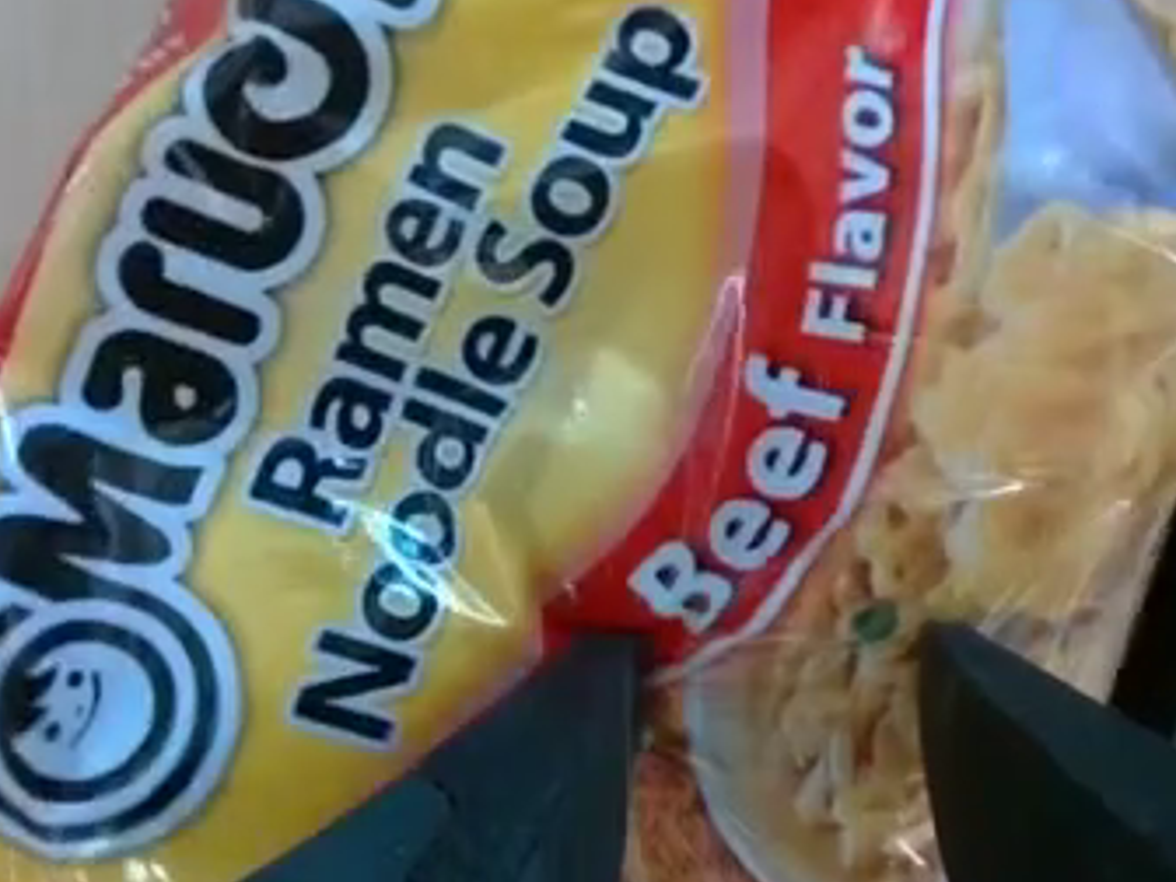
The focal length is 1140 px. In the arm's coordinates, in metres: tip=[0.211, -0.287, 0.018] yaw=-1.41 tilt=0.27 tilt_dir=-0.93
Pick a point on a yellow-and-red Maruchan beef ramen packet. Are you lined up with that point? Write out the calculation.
Yellow-and-red Maruchan beef ramen packet: at (551, 355)
Going straight down, the gripper lands at: (769, 668)
Gap right in the picture ≈ -0.022 m
Gap up in the picture ≈ 0.032 m
Picture right, in the arm's axes = (cos(yaw), sin(yaw)) = (cos(-1.41), sin(-1.41)) = (0.160, -0.987)
Picture up, in the arm's axes = (-sin(yaw), cos(yaw)) = (0.987, 0.160)
Move = gap right × picture right + gap up × picture up = -0.022 × (0.160, -0.987) + 0.032 × (0.987, 0.160) = (0.028, 0.027) m
New position = tip + move = (0.211, -0.287) + (0.028, 0.027) = (0.239, -0.260) m
Length of the move = √(0.028² + 0.027²) = 0.039 m
Lined up (within 0.02 m)? 0.039 ≥ 0.02, so no
